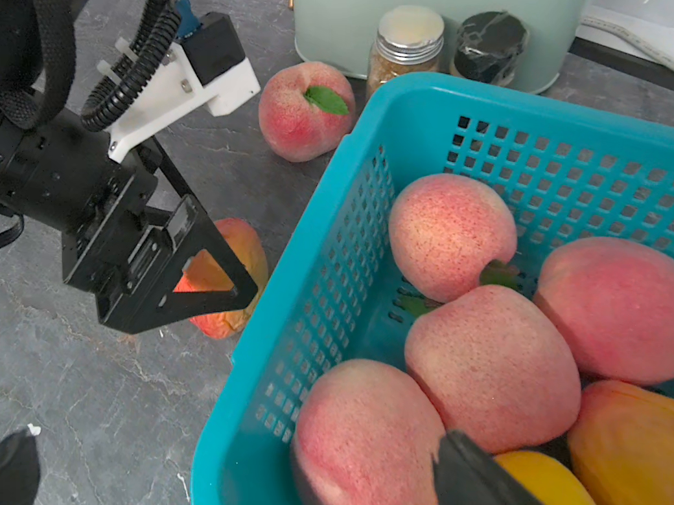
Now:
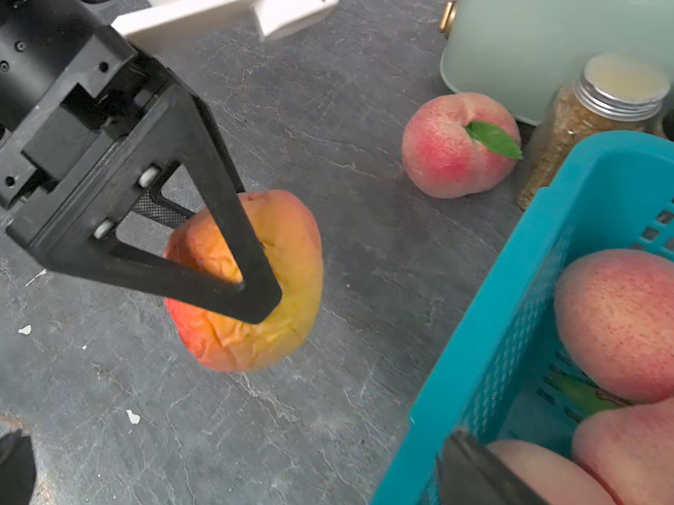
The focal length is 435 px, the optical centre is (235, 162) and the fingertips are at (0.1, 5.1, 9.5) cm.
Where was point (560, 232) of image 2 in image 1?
[366, 170]
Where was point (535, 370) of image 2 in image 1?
[385, 296]
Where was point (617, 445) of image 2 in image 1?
[423, 342]
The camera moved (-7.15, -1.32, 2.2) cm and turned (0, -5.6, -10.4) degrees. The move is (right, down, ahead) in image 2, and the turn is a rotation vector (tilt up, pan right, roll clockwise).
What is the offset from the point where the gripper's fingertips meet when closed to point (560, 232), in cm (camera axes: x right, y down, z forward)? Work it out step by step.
Same point in image 1: (366, 170)
Lens distortion: small
Corrected for the turn = (366, 170) rotated by (0, 5.6, 10.4) degrees = (410, 199)
Shift in x = 410 − 560 = -150 px
Pixels from centre = 410 − 235 = 175 px
Depth = (focal length × move right − pixels from centre × move ahead) / shift = (435 × (-7.15) − 175 × 2.2) / (-150) = (-3110.25 − 385) / (-150) = -3495.25 / (-150) = 23.3 cm
Right of the camera ≈ 17.5 cm
Down from the camera ≈ 3.5 cm
Offset = (right, down, depth) − fingertips = (17.5, 3.5, 23.3) − (0.1, 5.1, 9.5) = (17.4, -1.6, 13.8) cm
If I closed now, would that point be between the fingertips? no
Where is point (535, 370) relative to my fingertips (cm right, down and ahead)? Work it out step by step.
Same point in image 1: (385, 296)
Lens distortion: small
Corrected for the turn = (385, 296) rotated by (0, 5.6, 10.4) degrees = (406, 331)
Shift in x = 406 − 535 = -129 px
Pixels from centre = 406 − 235 = 171 px
Depth = (focal length × move right − pixels from centre × move ahead) / shift = (435 × (-7.15) − 171 × 2.2) / (-129) = (-3110.25 − 376.2) / (-129) = -3486.45 / (-129) = 27.0 cm
Right of the camera ≈ 18.7 cm
Down from the camera ≈ 12.1 cm
Offset = (right, down, depth) − fingertips = (18.7, 12.1, 27.0) − (0.1, 5.1, 9.5) = (18.6, 7.0, 17.5) cm
If I closed now, would that point be between the fingertips? no
